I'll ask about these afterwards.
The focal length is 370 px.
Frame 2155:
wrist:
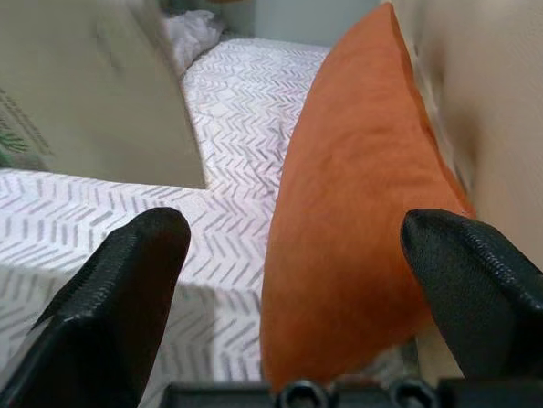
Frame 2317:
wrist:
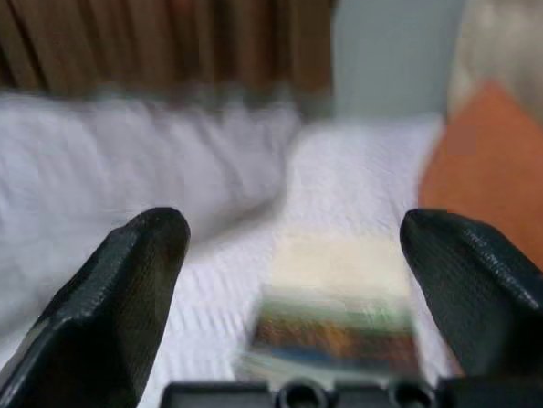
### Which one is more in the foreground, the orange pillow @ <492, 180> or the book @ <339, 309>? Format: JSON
{"value": "orange pillow"}

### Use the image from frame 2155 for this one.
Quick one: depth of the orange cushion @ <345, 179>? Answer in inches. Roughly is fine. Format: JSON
{"value_in": 11}

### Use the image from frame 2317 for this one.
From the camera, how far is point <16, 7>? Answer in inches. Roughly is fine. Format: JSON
{"value_in": 42}

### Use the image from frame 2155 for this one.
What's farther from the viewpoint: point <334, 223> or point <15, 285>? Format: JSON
{"value": "point <15, 285>"}

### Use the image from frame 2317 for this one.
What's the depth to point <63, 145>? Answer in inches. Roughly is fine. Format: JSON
{"value_in": 42}

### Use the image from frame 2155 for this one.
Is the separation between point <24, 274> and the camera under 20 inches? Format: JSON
{"value": true}

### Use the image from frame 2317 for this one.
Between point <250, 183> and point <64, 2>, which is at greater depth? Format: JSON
{"value": "point <64, 2>"}

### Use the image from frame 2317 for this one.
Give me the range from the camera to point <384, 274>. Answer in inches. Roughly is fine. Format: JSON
{"value_in": 21}

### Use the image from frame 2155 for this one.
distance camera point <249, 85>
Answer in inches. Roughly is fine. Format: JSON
{"value_in": 32}

